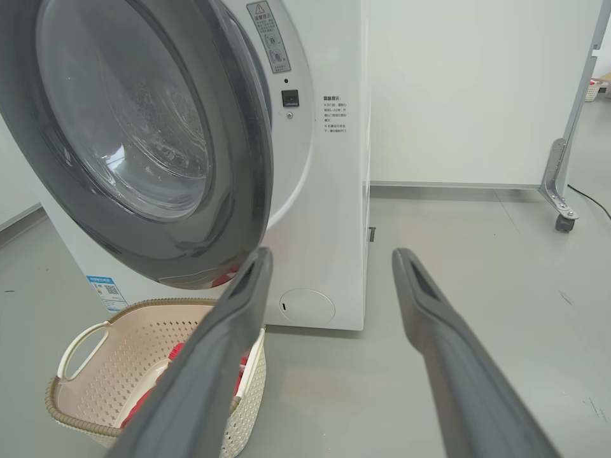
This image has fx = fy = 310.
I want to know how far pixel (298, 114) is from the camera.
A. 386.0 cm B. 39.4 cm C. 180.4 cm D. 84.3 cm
B
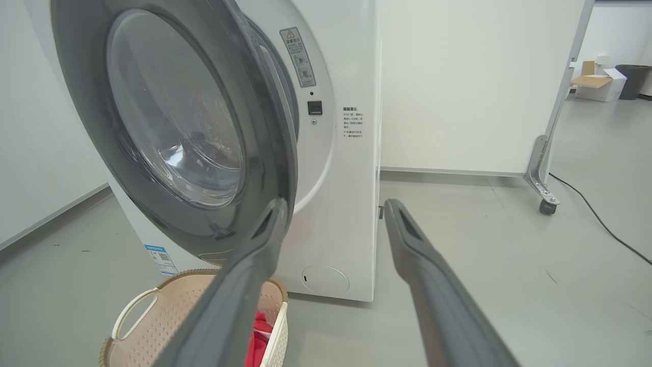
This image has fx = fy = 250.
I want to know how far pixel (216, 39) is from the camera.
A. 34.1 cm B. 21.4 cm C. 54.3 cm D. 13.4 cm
B
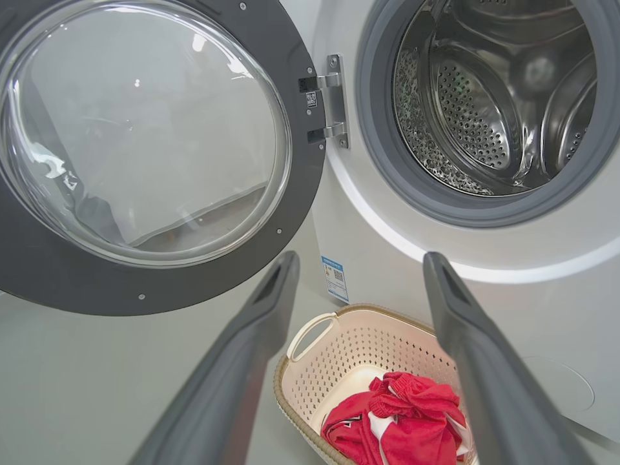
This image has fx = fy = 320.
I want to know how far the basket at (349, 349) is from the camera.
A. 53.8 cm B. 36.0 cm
A
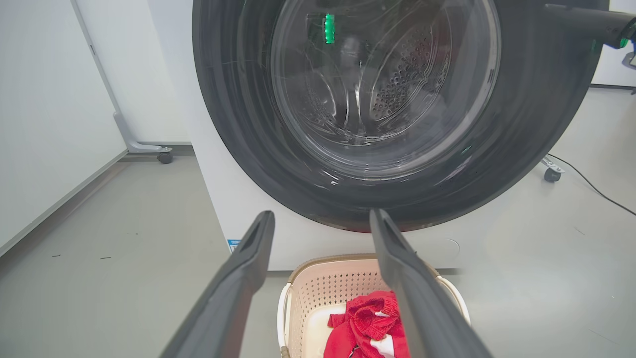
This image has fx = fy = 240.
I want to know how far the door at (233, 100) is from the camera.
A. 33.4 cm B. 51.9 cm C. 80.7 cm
A
